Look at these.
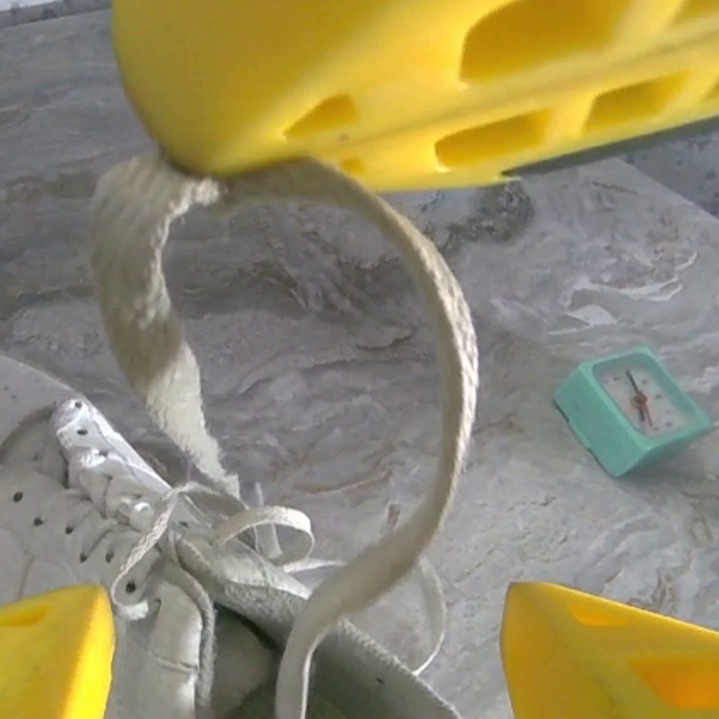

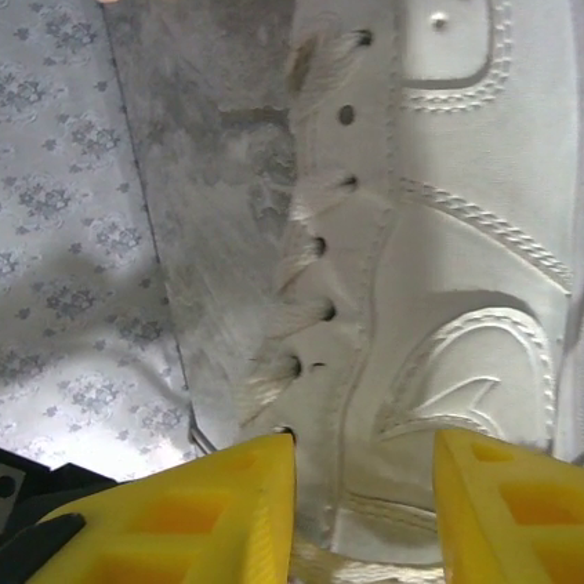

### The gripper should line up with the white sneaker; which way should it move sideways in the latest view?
right

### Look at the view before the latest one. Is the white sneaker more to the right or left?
left

